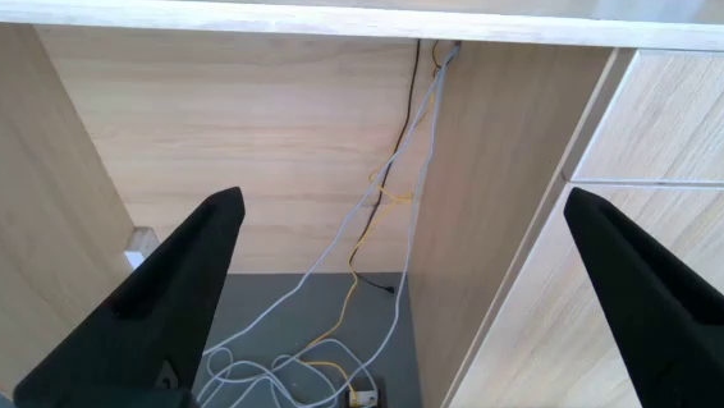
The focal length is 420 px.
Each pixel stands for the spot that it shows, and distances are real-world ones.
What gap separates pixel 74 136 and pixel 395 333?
34.19 inches

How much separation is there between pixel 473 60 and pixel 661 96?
374 millimetres

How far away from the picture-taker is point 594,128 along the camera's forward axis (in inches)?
13.83

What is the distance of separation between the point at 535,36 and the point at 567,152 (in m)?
0.138

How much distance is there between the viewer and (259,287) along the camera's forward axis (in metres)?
1.250

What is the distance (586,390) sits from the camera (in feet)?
2.434

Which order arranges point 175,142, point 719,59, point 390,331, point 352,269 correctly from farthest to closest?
point 352,269
point 390,331
point 175,142
point 719,59

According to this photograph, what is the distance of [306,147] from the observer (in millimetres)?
973

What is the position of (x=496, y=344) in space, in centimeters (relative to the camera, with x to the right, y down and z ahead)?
(20.0, 20.8, 61.8)

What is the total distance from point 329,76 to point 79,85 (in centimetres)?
48.5

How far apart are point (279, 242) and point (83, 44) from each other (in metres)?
0.618

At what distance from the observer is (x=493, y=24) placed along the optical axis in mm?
282

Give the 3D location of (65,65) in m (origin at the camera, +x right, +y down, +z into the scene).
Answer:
(-0.553, -0.259, 0.839)

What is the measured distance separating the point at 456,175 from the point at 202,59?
0.524 m

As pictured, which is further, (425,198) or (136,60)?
(425,198)

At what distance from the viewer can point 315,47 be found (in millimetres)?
821

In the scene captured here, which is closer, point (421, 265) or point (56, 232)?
point (56, 232)

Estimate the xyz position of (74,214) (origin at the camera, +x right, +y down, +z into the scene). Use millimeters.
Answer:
(-579, 22, 894)

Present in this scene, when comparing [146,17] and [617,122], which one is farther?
[617,122]

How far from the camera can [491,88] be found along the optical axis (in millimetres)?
594

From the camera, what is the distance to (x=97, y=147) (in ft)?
3.176

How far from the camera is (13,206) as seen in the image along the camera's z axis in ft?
2.433

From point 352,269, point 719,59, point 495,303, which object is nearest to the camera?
point 719,59
